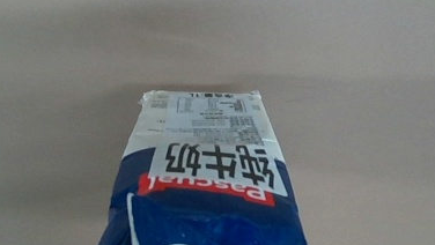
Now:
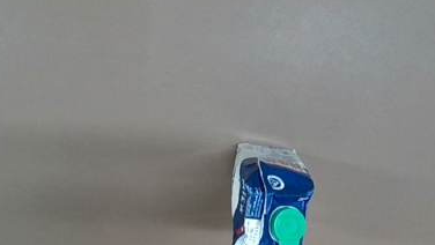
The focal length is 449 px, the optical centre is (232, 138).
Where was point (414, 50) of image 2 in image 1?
out of view
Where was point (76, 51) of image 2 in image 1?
out of view
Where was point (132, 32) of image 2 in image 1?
out of view
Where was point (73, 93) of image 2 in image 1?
out of view
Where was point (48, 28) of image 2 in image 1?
out of view
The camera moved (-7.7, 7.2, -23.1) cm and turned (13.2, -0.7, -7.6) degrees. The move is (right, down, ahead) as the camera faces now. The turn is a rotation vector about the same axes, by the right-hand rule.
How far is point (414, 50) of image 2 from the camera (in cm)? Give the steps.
Match in image 1: out of view, so can't triangulate
Depth ≈ 56.8 cm
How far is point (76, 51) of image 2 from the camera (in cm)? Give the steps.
Match in image 1: out of view, so can't triangulate
Depth ≈ 57.0 cm
